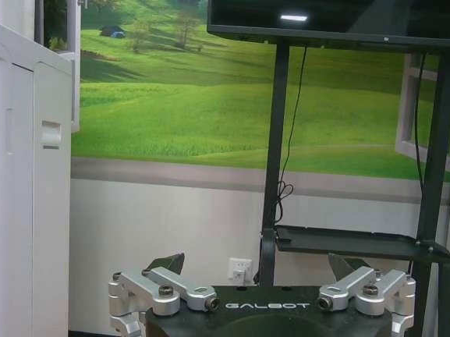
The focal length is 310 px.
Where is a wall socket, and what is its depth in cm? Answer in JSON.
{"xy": [239, 274], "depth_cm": 113.6}
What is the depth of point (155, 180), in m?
1.160
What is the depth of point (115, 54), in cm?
112.3
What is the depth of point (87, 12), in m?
1.116
